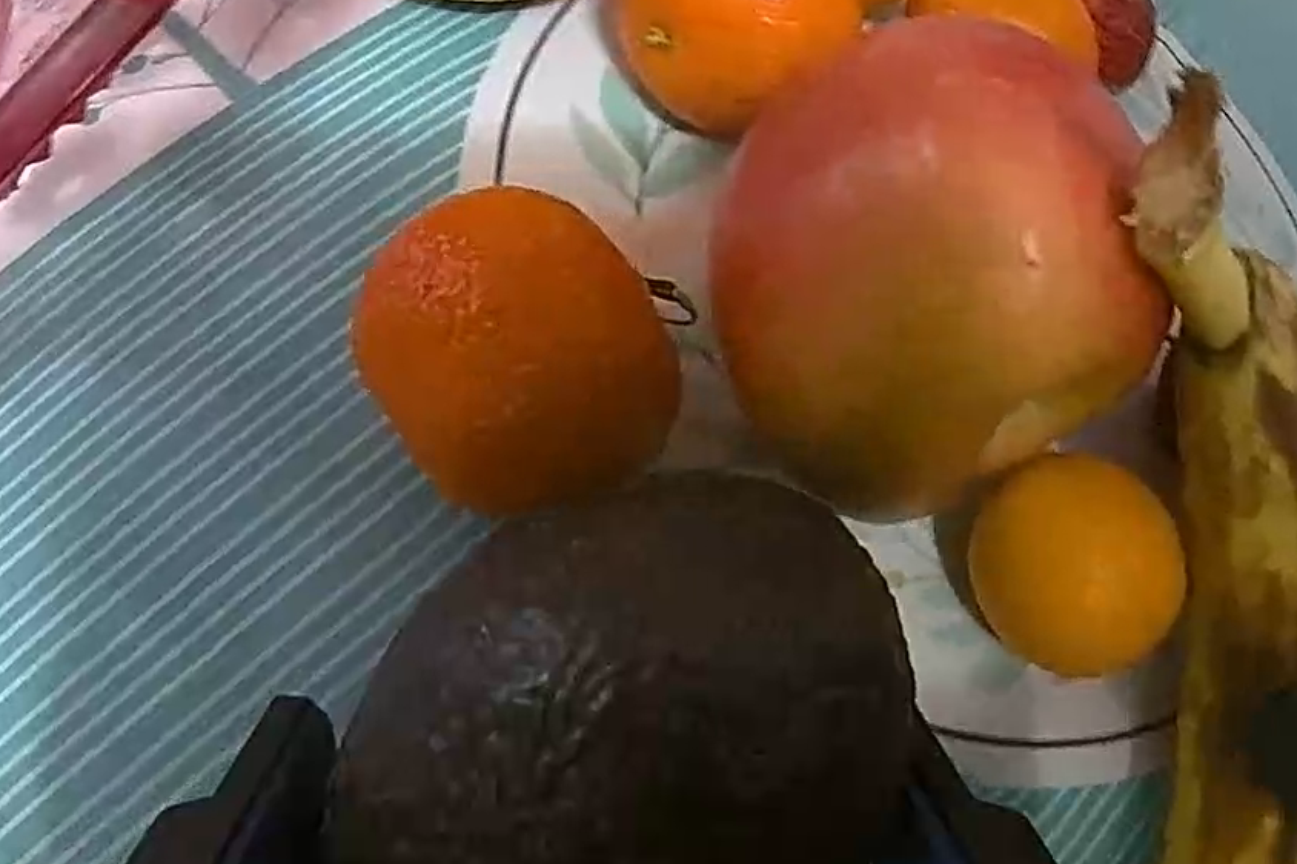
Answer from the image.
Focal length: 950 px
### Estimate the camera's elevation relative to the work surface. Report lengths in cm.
13.9

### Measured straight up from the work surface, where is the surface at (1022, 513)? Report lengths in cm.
2.6

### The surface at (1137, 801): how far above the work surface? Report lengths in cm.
0.0

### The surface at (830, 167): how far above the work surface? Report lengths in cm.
5.7

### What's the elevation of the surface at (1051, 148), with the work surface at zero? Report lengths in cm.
6.7

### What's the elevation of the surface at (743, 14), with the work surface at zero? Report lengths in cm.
3.8

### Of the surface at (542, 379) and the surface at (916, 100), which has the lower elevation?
surface at (542, 379)

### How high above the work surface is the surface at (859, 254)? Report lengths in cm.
5.4

